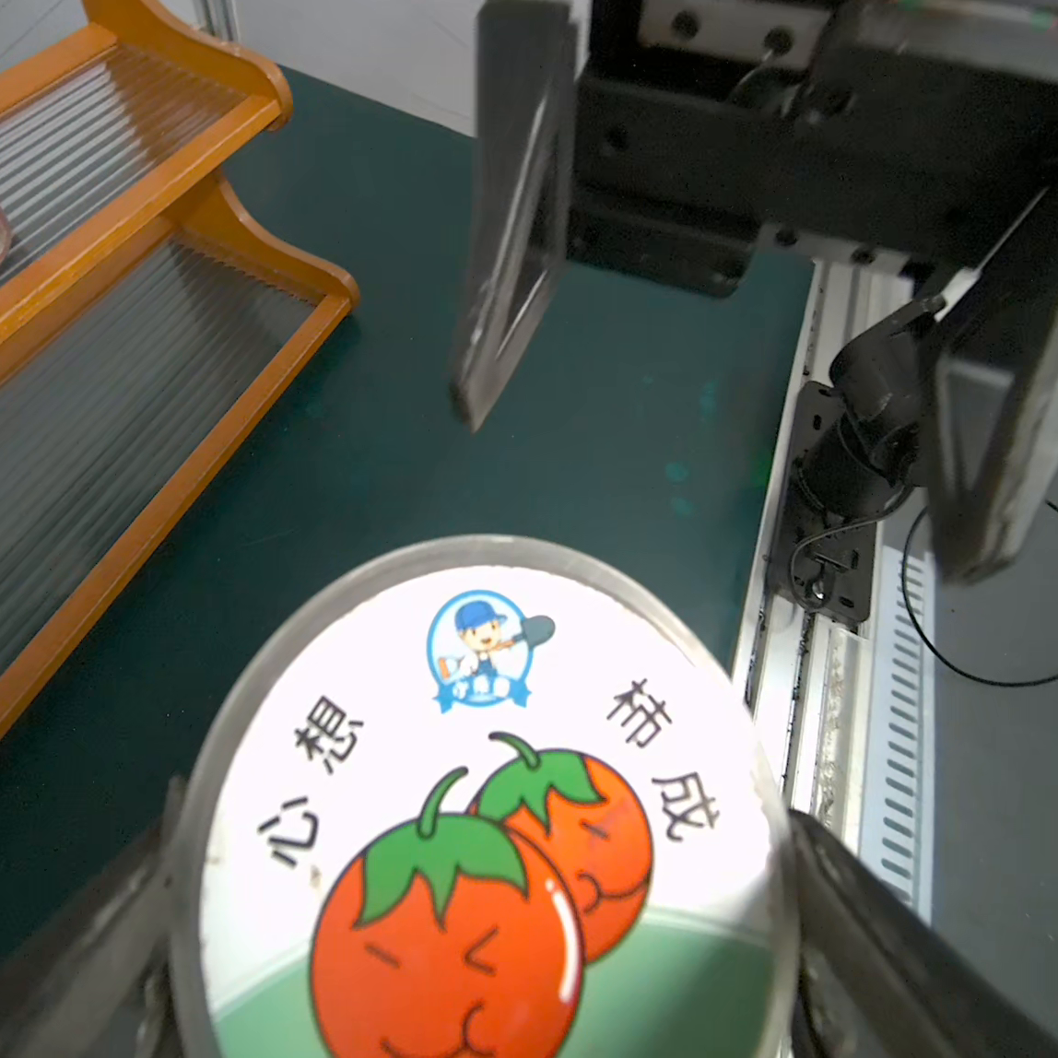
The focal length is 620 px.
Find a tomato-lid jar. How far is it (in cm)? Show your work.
Location: (477, 844)
Opposite edges: (184, 800), (779, 800)
Apparent size = 779 - 184 = 595 px
True size ≈ 7.5 cm
Distance = focal length · true size / apparent size = 620 · 7.5 / 595 = 7.8 cm
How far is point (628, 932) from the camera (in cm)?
7.3
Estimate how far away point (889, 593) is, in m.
0.44
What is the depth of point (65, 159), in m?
0.36
